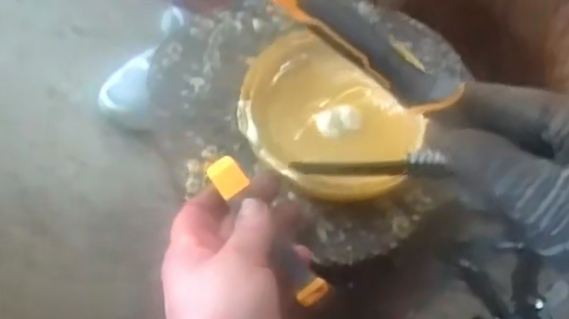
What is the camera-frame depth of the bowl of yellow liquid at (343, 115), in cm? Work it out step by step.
Opposite edges: (248, 68), (402, 183)
Real span across the line of sight: about 13.2 cm
Apparent span = sqrt((402 - 248)^2 + (183 - 68)^2) = 192 px
Focal length: about 680 px
Distance = focal length * real span / apparent span = 680 * 13.2 / 192 = 46.8 cm
